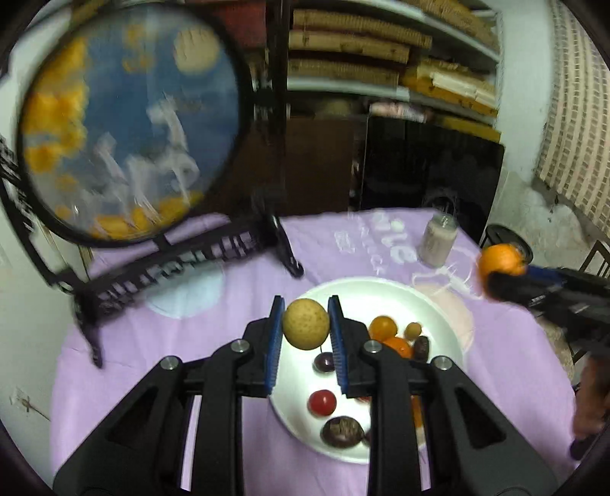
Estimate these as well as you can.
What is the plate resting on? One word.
Tablecloth

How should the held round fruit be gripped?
Gently, without squeezing hard

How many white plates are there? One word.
One

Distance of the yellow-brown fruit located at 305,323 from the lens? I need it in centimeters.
Approx. 10.0 cm

